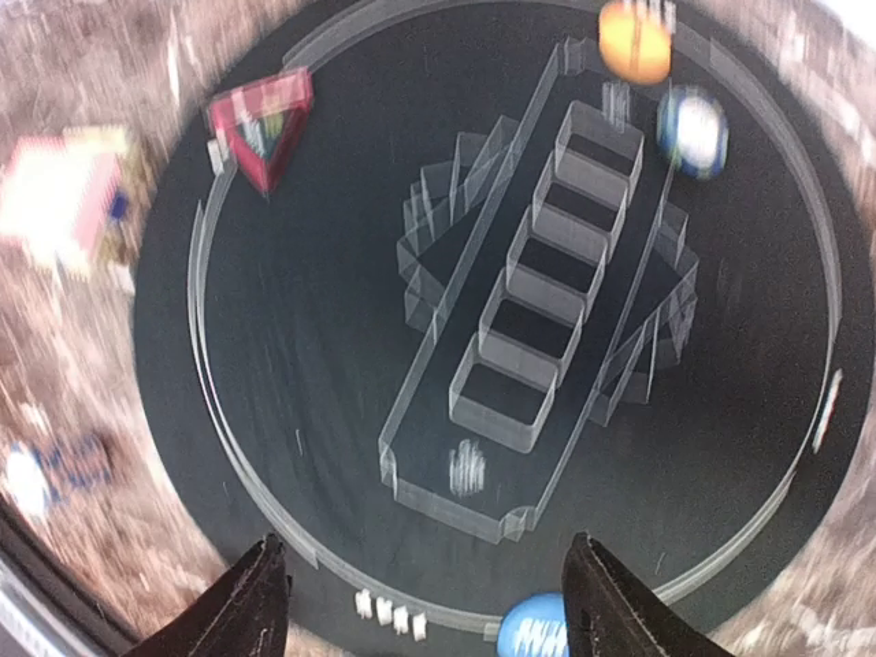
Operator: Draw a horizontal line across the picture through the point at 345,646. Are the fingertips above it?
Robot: yes
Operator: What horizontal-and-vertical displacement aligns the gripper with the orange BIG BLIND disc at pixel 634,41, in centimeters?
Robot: 12.7 to the right, 14.7 up
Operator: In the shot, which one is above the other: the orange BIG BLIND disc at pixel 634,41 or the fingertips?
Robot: the orange BIG BLIND disc at pixel 634,41
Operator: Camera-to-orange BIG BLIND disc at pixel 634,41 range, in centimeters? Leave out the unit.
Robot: 23.2
